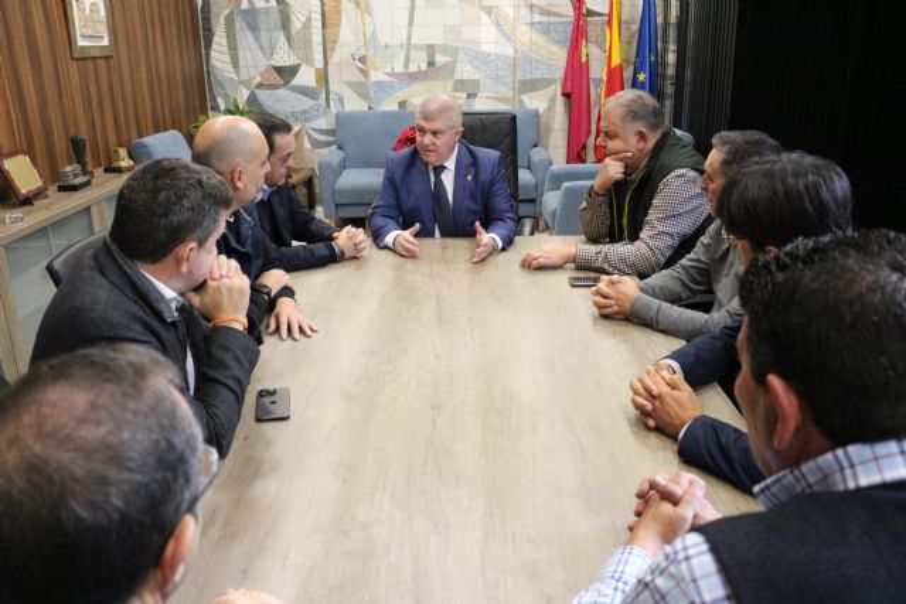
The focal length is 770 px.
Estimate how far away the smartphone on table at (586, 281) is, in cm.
239.3
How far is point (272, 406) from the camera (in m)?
1.60
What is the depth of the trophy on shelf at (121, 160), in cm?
462.9
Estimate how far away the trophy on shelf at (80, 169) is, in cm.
405.5
